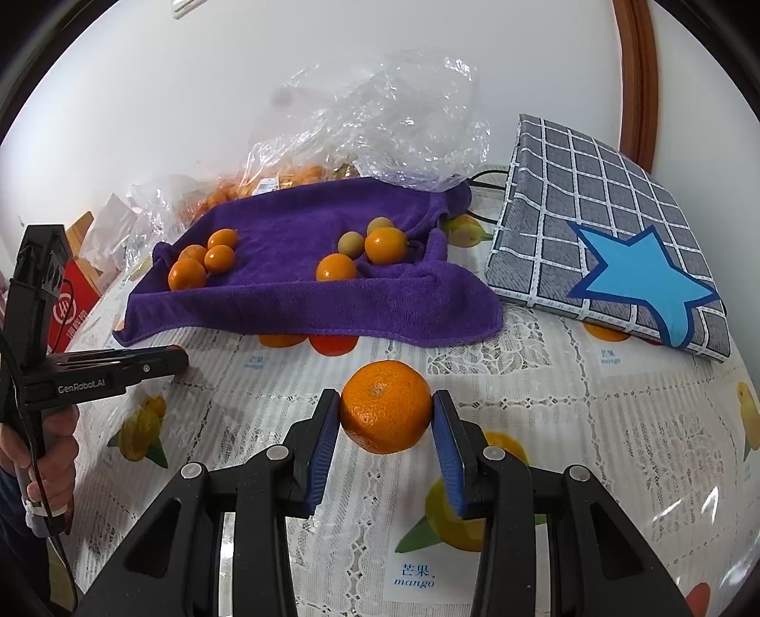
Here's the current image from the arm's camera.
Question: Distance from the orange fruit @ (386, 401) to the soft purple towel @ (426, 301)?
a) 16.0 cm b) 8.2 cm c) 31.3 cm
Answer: b

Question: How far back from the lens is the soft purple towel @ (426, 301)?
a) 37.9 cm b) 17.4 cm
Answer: b

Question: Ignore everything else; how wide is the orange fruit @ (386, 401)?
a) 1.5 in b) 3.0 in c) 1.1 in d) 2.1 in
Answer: a

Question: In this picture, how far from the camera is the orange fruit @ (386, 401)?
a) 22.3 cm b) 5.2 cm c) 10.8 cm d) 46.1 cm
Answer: c

